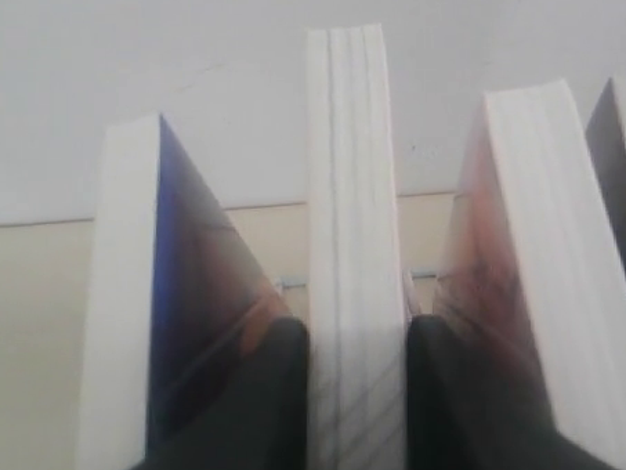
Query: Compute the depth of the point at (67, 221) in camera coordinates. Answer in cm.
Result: It's about 39.1 cm away.
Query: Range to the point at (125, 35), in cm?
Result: The point at (125, 35) sits about 24.6 cm away.
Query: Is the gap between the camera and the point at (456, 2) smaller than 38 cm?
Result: Yes.
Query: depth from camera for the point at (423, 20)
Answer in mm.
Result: Close to 238 mm.
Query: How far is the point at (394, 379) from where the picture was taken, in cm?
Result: That's 9.5 cm.
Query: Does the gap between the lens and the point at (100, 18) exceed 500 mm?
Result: No.
